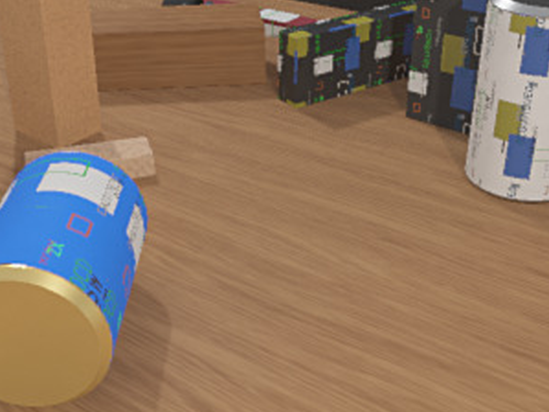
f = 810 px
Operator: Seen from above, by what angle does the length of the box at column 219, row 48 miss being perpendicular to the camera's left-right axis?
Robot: 83 degrees.
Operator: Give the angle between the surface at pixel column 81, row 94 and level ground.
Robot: 90 degrees.
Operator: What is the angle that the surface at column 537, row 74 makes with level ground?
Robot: 90 degrees.
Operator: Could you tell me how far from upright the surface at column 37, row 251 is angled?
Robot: 79 degrees.
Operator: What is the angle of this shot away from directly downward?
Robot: 60 degrees.
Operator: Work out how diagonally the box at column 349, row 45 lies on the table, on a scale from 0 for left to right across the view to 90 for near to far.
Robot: 35 degrees.
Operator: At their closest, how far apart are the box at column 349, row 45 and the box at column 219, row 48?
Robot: 33 mm.
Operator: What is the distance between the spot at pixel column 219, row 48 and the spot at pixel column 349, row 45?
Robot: 106 mm.
